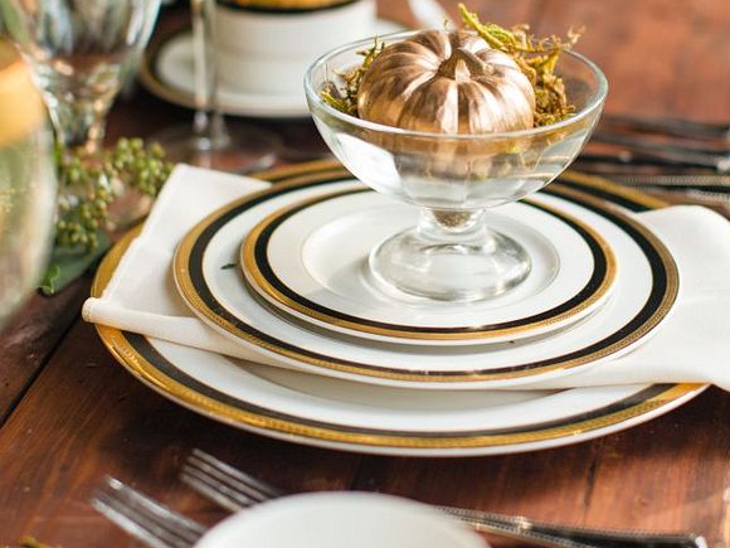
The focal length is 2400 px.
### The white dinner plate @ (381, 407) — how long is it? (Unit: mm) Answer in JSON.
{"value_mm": 227}

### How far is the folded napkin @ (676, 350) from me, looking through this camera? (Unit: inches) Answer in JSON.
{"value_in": 38.4}

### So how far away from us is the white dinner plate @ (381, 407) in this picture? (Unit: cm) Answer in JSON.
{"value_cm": 94.7}

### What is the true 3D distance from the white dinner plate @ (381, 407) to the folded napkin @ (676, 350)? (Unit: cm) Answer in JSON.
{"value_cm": 12.3}

